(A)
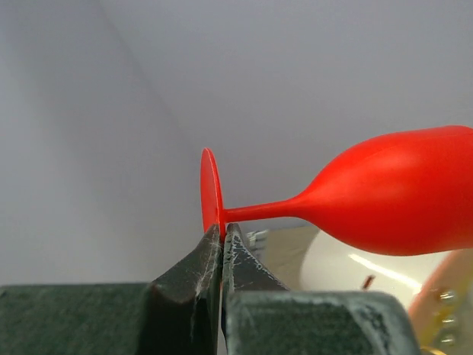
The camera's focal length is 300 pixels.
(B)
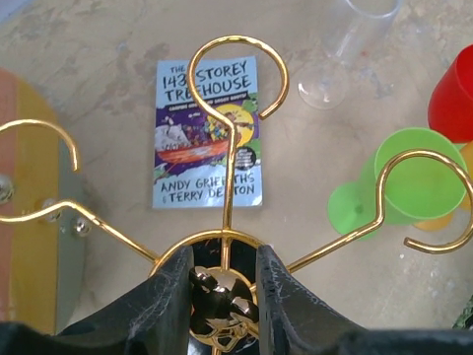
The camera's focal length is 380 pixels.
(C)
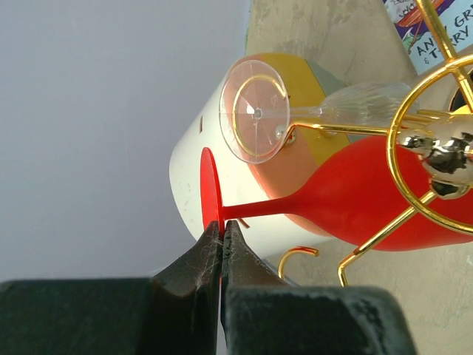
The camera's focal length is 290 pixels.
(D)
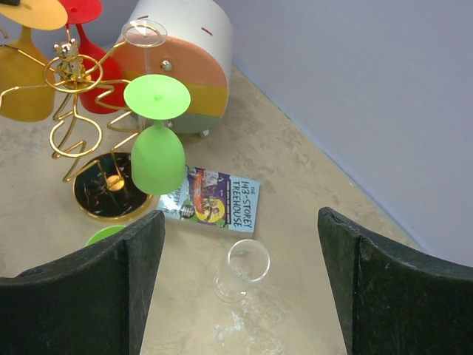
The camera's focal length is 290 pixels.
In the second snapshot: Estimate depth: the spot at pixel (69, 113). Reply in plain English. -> The camera is separated from the spot at pixel (69, 113) by 19.8 inches.
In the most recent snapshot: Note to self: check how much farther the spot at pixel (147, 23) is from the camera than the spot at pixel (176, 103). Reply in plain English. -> The spot at pixel (147, 23) is more remote from the camera than the spot at pixel (176, 103) by 2.5 inches.
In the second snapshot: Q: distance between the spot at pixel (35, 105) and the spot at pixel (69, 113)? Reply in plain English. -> The spot at pixel (35, 105) and the spot at pixel (69, 113) are 6.3 inches apart.
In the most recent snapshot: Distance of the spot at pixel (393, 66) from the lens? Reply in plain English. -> The distance between the lens and the spot at pixel (393, 66) is 21.3 inches.
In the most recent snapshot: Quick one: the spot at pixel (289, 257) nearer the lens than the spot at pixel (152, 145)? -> no
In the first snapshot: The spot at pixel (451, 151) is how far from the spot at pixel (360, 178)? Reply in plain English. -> The actual distance between the spot at pixel (360, 178) and the spot at pixel (451, 151) is close to 2.1 inches.
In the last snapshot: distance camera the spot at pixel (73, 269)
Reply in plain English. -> In camera coordinates, the spot at pixel (73, 269) has a depth of 3.0 inches.
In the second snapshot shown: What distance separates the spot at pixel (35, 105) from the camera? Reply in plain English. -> Measured from the camera, the spot at pixel (35, 105) is 13.7 inches away.
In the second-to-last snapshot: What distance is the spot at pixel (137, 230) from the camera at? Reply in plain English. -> The distance from the camera to the spot at pixel (137, 230) is 23.5 inches.
